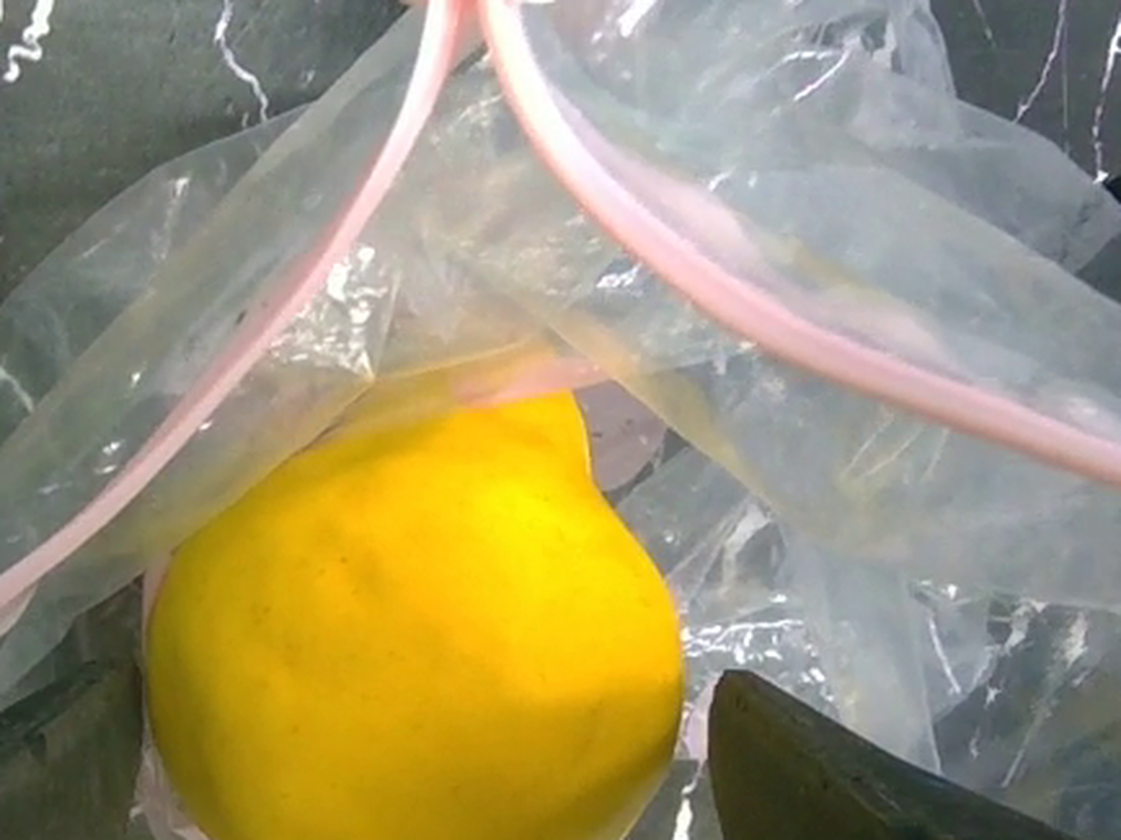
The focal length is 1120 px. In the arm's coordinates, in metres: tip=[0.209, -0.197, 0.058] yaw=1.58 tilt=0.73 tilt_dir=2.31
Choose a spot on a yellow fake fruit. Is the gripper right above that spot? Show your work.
Yellow fake fruit: pixel (414, 660)
Spot straight below the gripper: (419, 686)
Gap right in the image: about -0.007 m
Gap up in the image: about 0.010 m
Image right, in the arm's axes = (cos(yaw), sin(yaw)) = (cos(1.58), sin(1.58)) = (-0.009, 1.000)
Image up, in the arm's axes = (-sin(yaw), cos(yaw)) = (-1.000, -0.009)
Move = gap right * image right + gap up * image up = -0.007 * (-0.009, 1.000) + 0.010 * (-1.000, -0.009) = (-0.010, -0.007) m
New position = tip + move = (0.209, -0.197) + (-0.010, -0.007) = (0.199, -0.204) m
Distance to move = sqrt((-0.010)^2 + (-0.007)^2) = 0.012 m
Lined up (within 0.02 m)? 0.012 < 0.02, so yes
